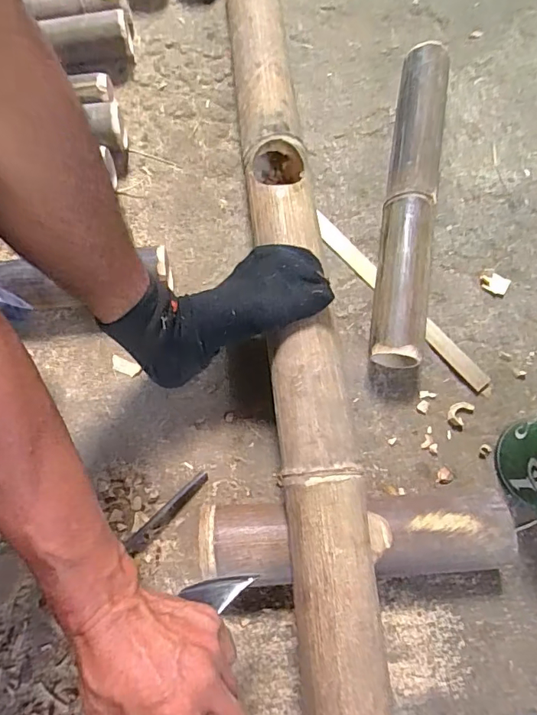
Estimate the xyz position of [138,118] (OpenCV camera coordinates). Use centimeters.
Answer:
(-19.1, -35.1, 68.7)

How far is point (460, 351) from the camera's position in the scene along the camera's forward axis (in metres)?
0.552

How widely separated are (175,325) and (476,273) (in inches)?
15.18

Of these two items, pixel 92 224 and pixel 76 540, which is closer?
pixel 76 540

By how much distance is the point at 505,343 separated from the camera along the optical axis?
562 millimetres

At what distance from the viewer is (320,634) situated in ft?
1.274

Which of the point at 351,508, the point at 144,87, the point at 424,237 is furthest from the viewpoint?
the point at 144,87

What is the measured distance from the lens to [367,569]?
0.408 m

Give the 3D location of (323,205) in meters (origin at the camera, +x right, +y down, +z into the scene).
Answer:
(0.074, -0.201, 0.623)

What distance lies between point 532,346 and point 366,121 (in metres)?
0.382

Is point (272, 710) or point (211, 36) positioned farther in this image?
point (211, 36)

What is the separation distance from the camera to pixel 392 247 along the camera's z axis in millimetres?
551

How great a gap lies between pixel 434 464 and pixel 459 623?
160 millimetres

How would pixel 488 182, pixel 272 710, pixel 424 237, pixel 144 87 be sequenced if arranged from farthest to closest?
pixel 144 87, pixel 488 182, pixel 424 237, pixel 272 710

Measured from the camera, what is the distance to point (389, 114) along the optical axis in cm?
67.0

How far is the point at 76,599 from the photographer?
306 millimetres

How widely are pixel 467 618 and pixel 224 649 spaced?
0.933 feet

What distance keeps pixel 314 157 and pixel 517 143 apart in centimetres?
27.6

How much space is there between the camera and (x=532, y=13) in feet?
2.346

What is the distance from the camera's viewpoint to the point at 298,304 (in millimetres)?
455

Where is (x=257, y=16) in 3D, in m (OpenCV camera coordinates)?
(-0.015, -0.453, 0.623)

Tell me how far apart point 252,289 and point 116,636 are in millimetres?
308

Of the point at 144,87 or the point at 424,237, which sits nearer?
the point at 424,237
